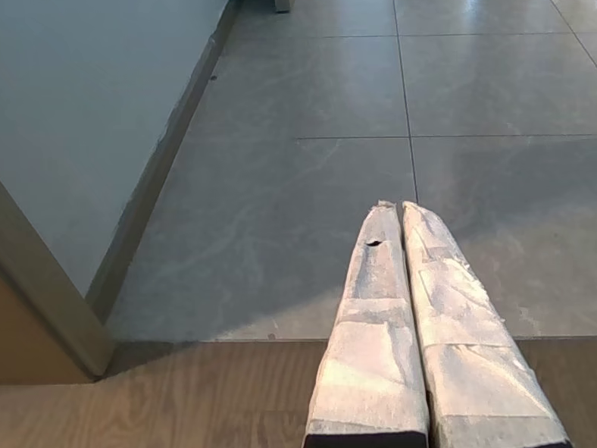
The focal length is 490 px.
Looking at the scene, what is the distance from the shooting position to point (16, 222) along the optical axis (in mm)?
688

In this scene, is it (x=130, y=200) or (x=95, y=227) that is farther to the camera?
(x=130, y=200)

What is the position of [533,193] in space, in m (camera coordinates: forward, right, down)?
(1.094, 0.545, -0.071)

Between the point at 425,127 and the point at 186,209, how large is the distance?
2.158ft

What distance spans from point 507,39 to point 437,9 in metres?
0.357

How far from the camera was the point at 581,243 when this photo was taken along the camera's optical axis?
96.9cm

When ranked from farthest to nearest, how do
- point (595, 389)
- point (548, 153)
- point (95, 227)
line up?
point (548, 153) → point (95, 227) → point (595, 389)

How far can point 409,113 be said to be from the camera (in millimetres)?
1385

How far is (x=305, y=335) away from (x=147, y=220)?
488 millimetres

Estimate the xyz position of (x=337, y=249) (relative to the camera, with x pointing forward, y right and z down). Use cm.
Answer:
(102.9, 8.2, 5.4)

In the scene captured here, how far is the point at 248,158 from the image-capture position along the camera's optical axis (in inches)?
50.98

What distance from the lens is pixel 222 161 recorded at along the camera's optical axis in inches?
51.01

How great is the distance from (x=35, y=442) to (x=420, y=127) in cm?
108.8

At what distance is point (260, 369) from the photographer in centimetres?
85.5

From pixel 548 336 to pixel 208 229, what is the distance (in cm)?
72.9

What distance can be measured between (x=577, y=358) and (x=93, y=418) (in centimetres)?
81.3

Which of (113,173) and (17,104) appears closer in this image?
(17,104)

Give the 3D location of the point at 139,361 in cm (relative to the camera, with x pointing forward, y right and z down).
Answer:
(89.7, -28.0, 24.5)

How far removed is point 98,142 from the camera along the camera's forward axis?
987mm

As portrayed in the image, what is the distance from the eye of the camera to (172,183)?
125.8 centimetres

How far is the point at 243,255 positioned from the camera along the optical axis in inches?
41.34

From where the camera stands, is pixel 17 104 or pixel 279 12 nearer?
pixel 17 104

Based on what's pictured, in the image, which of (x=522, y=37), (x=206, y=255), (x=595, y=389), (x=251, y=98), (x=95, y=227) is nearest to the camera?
(x=595, y=389)
